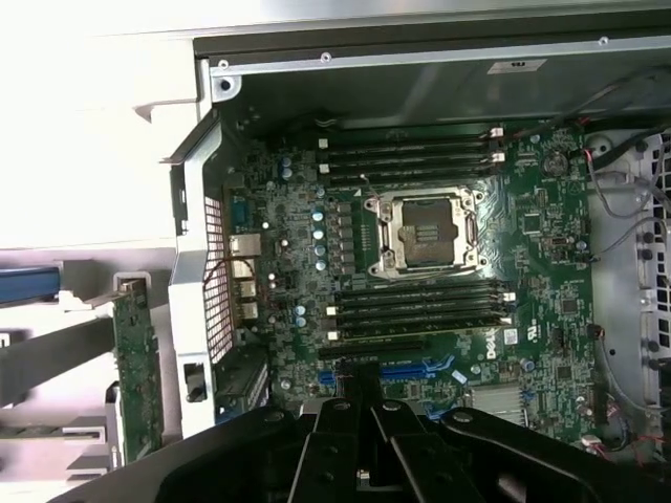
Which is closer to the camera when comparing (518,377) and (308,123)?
(308,123)

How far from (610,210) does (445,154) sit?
0.459 ft

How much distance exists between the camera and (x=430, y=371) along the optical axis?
1.134 ft

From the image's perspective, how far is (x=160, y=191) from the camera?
365 millimetres

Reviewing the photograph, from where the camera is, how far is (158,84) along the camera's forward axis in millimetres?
197

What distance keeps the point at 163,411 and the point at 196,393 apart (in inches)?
7.50

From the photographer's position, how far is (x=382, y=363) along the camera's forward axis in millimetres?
355

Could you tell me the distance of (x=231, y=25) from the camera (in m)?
0.20

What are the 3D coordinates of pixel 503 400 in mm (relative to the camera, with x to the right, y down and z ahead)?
(144, 123, 350)

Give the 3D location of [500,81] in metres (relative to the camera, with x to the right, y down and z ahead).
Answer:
(0.105, -0.111, 0.258)

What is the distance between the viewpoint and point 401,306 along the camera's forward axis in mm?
351

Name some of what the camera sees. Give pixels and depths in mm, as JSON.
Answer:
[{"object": "socket", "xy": [428, 233], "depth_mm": 348}]

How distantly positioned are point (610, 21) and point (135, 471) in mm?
273

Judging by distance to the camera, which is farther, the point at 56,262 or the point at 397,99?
the point at 56,262

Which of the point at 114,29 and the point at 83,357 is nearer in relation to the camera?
the point at 114,29

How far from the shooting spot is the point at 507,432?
0.312ft

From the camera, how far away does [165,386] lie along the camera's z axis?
365mm

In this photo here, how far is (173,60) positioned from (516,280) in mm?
303
